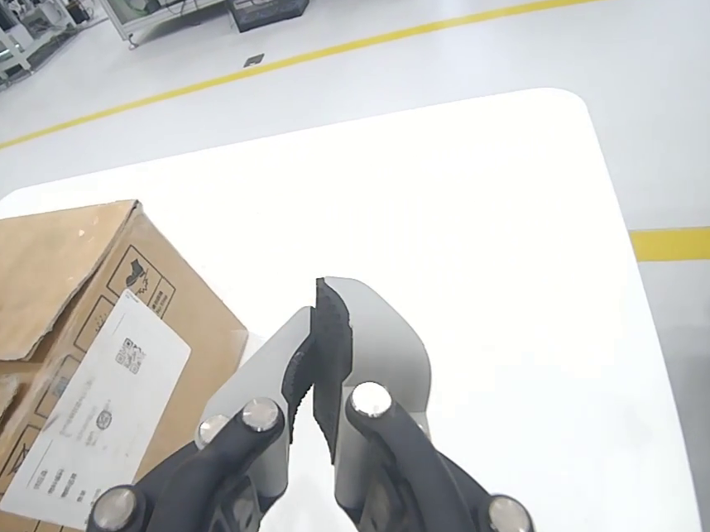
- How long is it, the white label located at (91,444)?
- approximately 0.127 meters
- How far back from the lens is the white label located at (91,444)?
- approximately 0.216 meters
